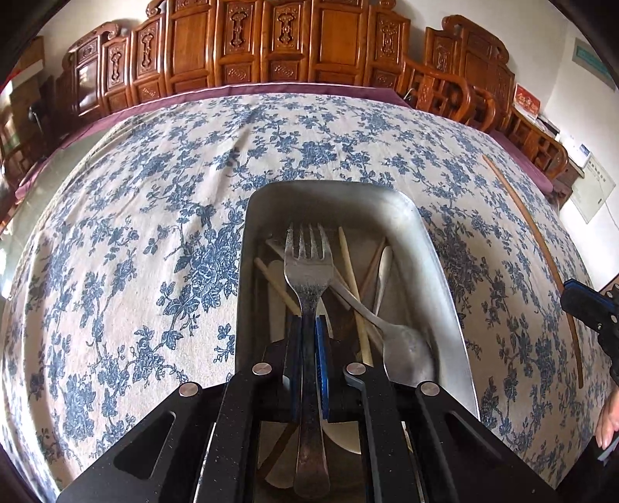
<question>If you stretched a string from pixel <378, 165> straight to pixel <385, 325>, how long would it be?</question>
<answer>22.9 centimetres</answer>
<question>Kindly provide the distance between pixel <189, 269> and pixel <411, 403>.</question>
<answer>18.2 centimetres</answer>
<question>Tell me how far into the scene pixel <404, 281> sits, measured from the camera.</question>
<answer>18.2 centimetres</answer>
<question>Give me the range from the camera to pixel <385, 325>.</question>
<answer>13.4 centimetres</answer>
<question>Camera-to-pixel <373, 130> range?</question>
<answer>34.8 centimetres</answer>
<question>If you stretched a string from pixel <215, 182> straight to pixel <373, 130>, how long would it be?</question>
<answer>27.4 centimetres</answer>
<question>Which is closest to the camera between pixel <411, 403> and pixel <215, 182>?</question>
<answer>pixel <411, 403></answer>
